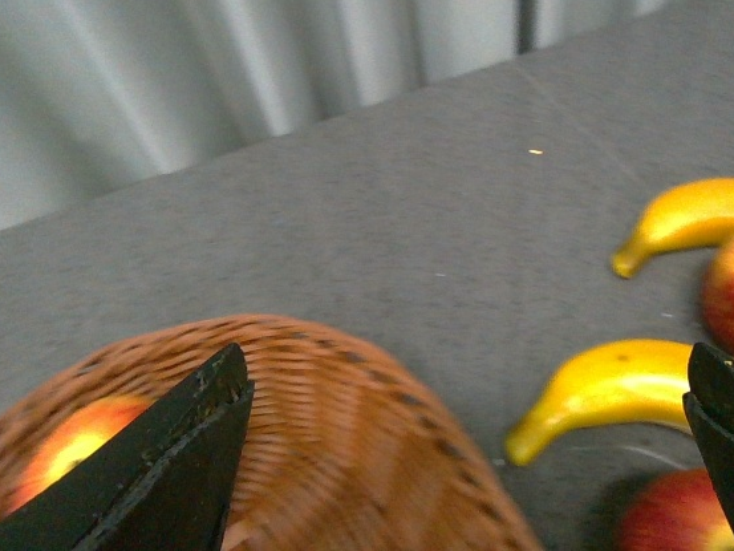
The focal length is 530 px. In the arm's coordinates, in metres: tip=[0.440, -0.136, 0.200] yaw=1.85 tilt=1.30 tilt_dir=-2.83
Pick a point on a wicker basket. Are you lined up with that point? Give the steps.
Wicker basket: at (359, 461)
Where the gripper would land if lowered straight down: (474, 530)
Gap right in the picture ≈ -0.051 m
Gap up in the picture ≈ 0.042 m
Picture right, in the arm's axes = (cos(yaw), sin(yaw)) = (cos(1.85), sin(1.85)) = (-0.276, 0.961)
Picture up, in the arm's axes = (-sin(yaw), cos(yaw)) = (-0.961, -0.276)
Move = gap right × picture right + gap up × picture up = -0.051 × (-0.276, 0.961) + 0.042 × (-0.961, -0.276) = (-0.026, -0.061) m
Target = tip + move = (0.440, -0.136) + (-0.026, -0.061) = (0.414, -0.197) m
Length of the move = √((-0.026)² + (-0.061)²) = 0.066 m
Lined up (within 0.02 m)? 0.066 ≥ 0.02, so no
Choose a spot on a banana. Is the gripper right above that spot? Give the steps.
Banana: at (700, 213)
Where the gripper would land if lowered straight down: (474, 530)
Gap right in the picture ≈ 0.147 m
Gap up in the picture ≈ 0.174 m
Picture right, in the arm's axes = (cos(yaw), sin(yaw)) = (cos(1.85), sin(1.85)) = (-0.276, 0.961)
Picture up, in the arm's axes = (-sin(yaw), cos(yaw)) = (-0.961, -0.276)
Move = gap right × picture right + gap up × picture up = 0.147 × (-0.276, 0.961) + 0.174 × (-0.961, -0.276) = (-0.208, 0.093) m
Target = tip + move = (0.440, -0.136) + (-0.208, 0.093) = (0.232, -0.043) m
Length of the move = √((-0.208)² + 0.093²) = 0.228 m
Lined up (within 0.02 m)? 0.228 ≥ 0.02, so no
